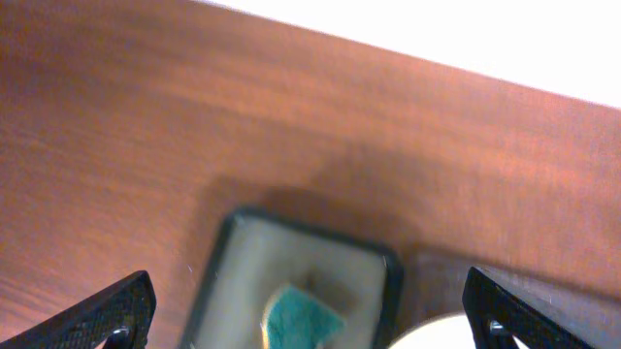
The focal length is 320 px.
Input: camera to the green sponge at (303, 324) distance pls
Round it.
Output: Approx. 30 cm.
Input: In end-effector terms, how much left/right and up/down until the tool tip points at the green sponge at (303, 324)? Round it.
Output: Left: 1 cm, down: 19 cm.
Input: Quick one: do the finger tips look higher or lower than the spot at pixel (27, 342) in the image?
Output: Higher.
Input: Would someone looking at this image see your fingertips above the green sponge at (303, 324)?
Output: Yes.
